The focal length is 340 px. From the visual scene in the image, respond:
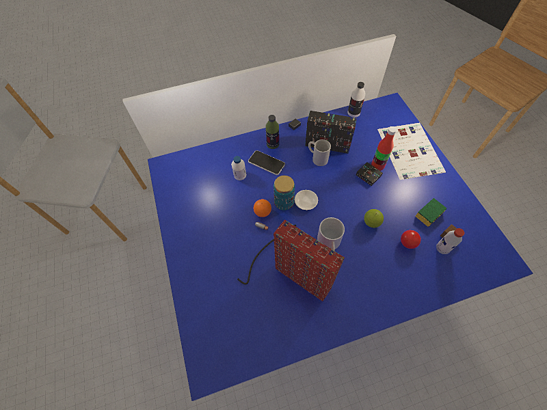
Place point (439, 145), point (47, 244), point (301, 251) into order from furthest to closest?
point (439, 145) → point (47, 244) → point (301, 251)

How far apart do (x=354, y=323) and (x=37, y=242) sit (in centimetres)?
197.5

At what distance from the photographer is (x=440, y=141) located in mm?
2412

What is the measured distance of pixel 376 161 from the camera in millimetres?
1449

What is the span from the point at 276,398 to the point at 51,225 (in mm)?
1715

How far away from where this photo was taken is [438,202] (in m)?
1.356

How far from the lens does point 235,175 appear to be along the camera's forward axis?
57.51 inches

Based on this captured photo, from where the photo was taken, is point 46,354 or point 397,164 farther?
point 46,354

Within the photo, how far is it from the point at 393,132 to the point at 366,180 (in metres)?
0.234

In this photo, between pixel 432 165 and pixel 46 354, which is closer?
pixel 432 165

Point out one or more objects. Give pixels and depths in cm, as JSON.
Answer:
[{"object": "sponge", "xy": [431, 212], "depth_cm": 133.6}, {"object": "box", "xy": [331, 130], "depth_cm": 143.8}, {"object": "bottle", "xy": [450, 241], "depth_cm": 120.7}]

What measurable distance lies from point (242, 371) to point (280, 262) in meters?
0.372

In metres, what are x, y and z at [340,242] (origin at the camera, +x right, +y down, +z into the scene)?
(0.255, 0.145, 1.294)

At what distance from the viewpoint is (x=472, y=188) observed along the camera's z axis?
2206 millimetres

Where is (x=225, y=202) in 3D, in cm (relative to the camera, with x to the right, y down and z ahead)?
(-20.3, -1.0, 142.6)

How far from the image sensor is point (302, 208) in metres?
1.392

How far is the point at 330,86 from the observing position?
1.763 metres

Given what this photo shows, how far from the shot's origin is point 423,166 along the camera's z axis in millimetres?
1495
